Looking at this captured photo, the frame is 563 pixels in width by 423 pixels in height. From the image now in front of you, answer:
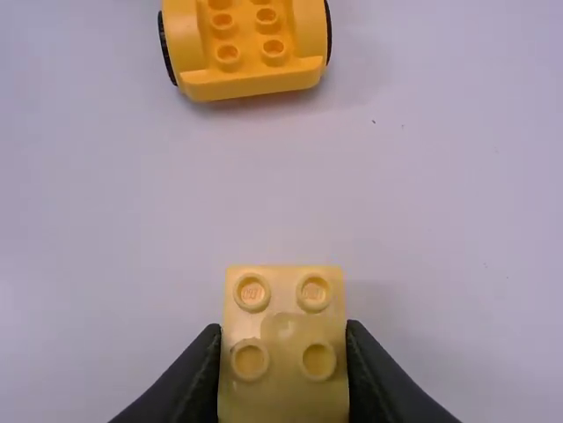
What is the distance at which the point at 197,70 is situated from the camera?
0.118 m

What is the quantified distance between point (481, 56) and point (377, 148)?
70 mm

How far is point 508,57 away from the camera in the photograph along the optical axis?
0.492 feet

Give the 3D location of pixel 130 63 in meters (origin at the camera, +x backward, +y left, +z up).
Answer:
(-0.146, 0.065, 0.065)

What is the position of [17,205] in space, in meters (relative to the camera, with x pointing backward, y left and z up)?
(-0.121, 0.094, 0.003)

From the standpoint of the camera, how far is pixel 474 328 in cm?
10.7

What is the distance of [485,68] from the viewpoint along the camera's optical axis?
14.7cm

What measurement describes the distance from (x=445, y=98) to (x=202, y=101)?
3.91 inches

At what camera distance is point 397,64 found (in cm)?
14.7

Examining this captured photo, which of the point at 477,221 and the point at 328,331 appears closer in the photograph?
the point at 328,331

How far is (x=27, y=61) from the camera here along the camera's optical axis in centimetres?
14.6

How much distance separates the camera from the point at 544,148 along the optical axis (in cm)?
13.3

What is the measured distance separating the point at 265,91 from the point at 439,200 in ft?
0.244

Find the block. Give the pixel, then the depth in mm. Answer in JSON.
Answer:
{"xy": [282, 388], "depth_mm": 82}

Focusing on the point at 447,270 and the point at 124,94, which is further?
the point at 124,94

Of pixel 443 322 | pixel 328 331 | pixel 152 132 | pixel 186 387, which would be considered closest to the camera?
pixel 186 387

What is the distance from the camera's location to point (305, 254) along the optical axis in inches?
4.55

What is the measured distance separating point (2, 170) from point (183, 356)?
0.109 meters
